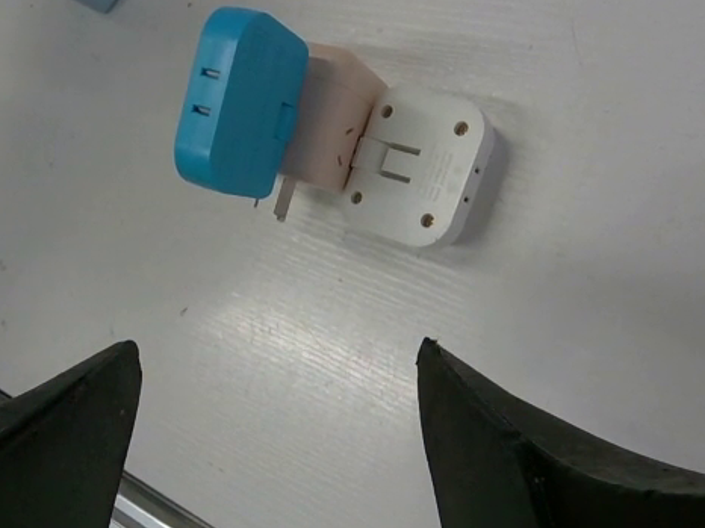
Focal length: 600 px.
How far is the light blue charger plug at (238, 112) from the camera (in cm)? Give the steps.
True span ≈ 6.3 cm
Opposite edges: (221, 190), (262, 12)
Span in the image = √((262 − 221)² + (190 − 12)²) = 183 px
Depth = focal length × true span ÷ span in the image = 600 × 6.3 ÷ 183 = 20.7 cm
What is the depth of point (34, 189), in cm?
40.9
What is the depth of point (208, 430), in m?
0.340
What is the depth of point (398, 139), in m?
0.258
